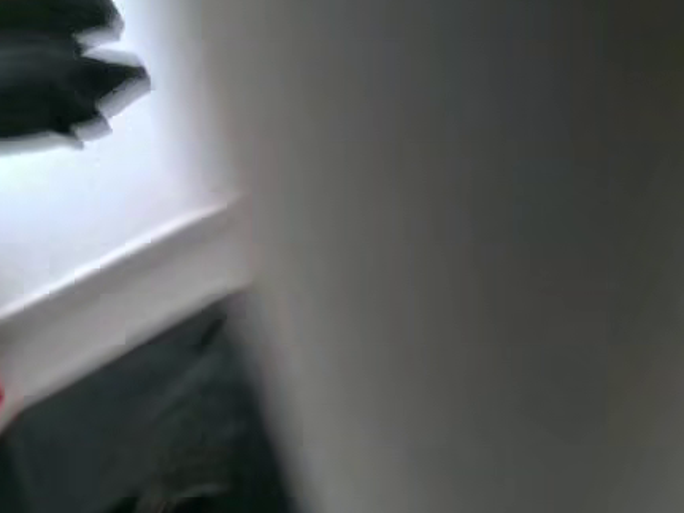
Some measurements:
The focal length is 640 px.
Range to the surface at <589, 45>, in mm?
Around 44 millimetres.

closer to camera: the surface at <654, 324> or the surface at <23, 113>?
Closer: the surface at <654, 324>

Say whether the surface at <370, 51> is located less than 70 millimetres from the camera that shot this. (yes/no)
Yes

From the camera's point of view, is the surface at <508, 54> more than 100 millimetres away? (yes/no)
No

